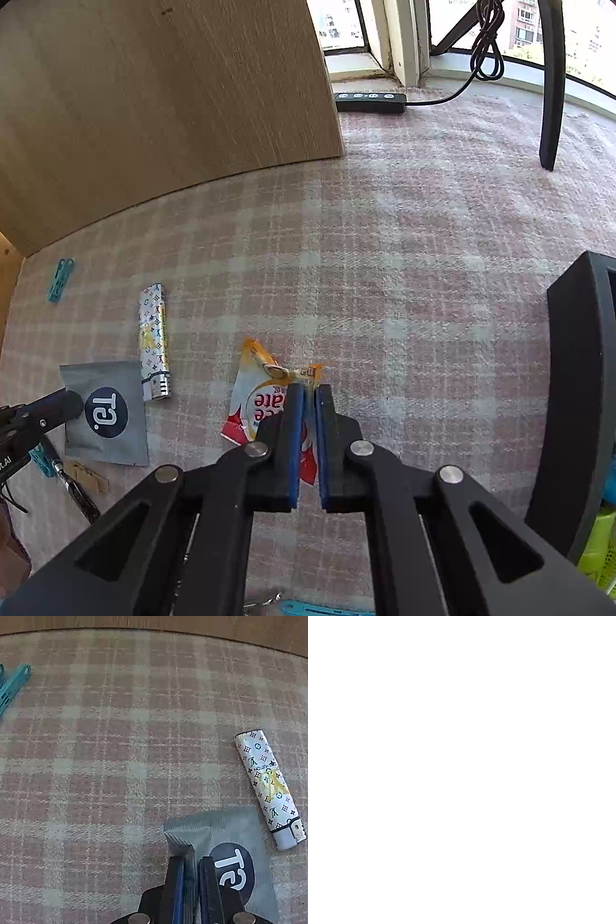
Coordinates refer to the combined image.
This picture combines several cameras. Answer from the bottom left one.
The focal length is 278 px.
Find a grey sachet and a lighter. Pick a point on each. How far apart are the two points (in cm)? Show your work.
Grey sachet: at (233, 846), depth ~ 15.8 cm
Lighter: at (268, 788), depth ~ 16.9 cm
Offset in the image plane ~ 4.1 cm
Depth offset = 16.9 - 15.8 = 1.1 cm
Total distance = sqrt(offset in the image plane**2 + depth offset**2) = sqrt(4.1**2 + 1.1**2) = 4.2 cm
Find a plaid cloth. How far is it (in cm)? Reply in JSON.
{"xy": [84, 780], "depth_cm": 15.7}
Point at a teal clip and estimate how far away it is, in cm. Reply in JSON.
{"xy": [2, 693], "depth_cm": 14.9}
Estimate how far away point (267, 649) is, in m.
0.22
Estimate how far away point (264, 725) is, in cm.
19.6
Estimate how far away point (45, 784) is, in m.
0.15
